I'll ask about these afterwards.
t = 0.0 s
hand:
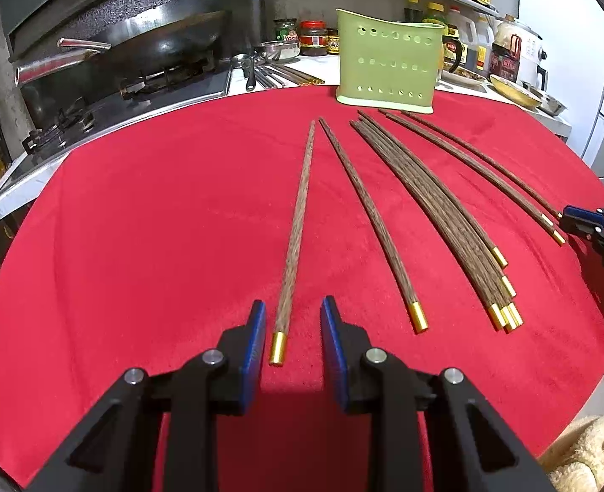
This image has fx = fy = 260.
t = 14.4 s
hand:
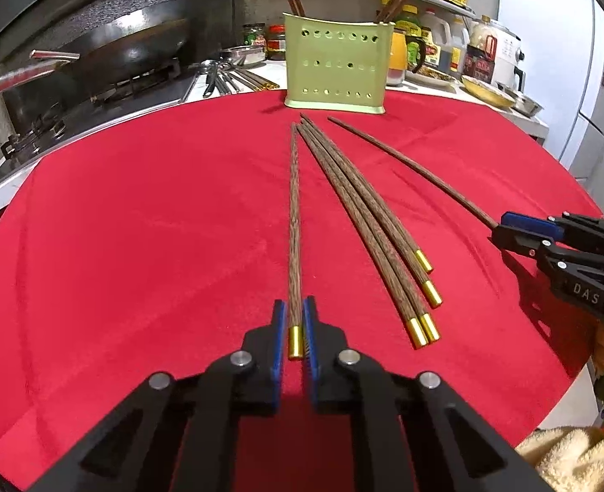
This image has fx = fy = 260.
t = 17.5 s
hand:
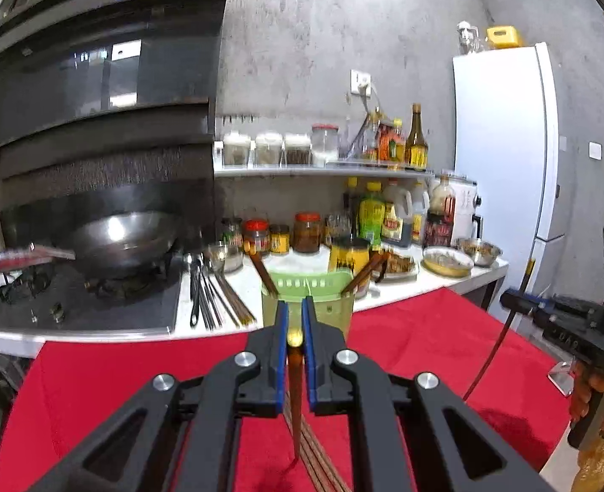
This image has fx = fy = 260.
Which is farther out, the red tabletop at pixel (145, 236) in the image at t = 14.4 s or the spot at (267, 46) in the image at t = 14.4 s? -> The spot at (267, 46) in the image at t = 14.4 s.
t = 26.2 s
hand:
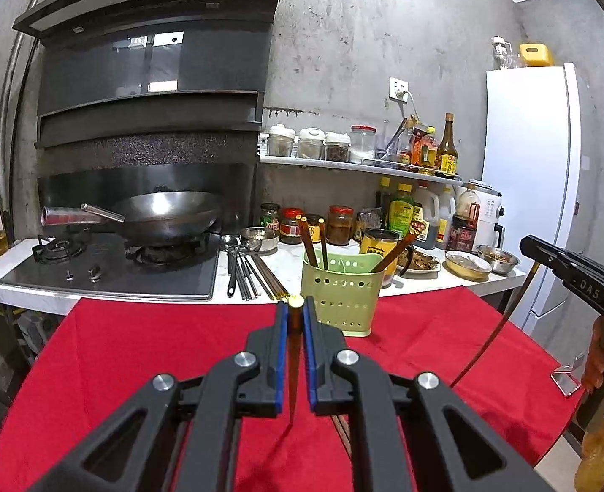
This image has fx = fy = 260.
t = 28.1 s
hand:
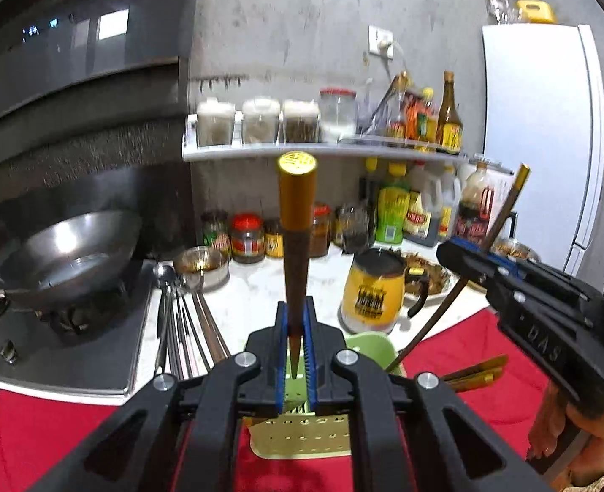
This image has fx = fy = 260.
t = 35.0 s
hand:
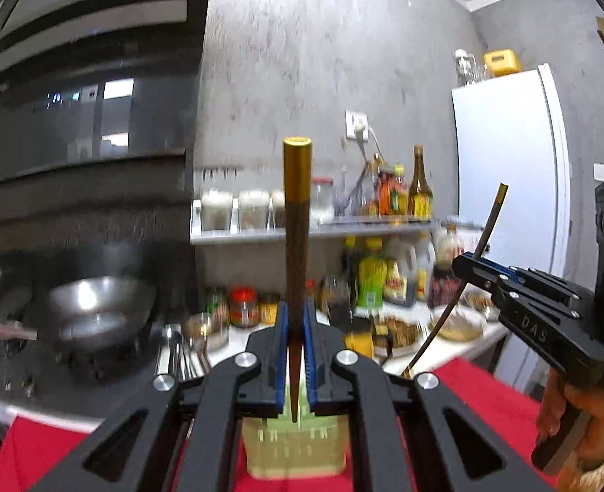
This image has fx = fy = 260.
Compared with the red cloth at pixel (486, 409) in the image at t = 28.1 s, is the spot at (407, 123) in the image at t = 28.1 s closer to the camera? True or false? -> False.
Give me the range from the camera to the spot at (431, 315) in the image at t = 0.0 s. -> 5.0 in.
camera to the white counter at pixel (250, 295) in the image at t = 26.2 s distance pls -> 21.6 in.
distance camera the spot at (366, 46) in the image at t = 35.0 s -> 30.1 in.
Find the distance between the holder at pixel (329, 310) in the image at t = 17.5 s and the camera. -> 14.4 in.
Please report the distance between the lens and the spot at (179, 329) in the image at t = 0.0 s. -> 4.9 in.
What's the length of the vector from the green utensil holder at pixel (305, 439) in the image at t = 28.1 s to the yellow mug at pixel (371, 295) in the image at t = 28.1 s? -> 9.0 in.
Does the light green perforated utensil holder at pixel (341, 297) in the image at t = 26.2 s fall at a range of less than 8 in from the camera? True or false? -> False.
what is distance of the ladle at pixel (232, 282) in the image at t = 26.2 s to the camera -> 23.4 in.
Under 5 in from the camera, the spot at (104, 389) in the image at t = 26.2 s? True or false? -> False.
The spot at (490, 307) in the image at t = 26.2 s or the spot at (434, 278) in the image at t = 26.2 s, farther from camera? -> The spot at (434, 278) in the image at t = 26.2 s.
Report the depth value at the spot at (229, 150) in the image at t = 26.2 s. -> 31.4 in.
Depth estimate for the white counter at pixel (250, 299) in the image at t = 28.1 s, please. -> 20.1 in.
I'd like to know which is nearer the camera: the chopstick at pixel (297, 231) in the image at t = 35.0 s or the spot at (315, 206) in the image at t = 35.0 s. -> The chopstick at pixel (297, 231) in the image at t = 35.0 s.
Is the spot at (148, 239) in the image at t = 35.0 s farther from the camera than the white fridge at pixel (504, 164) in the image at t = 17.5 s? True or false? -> False.
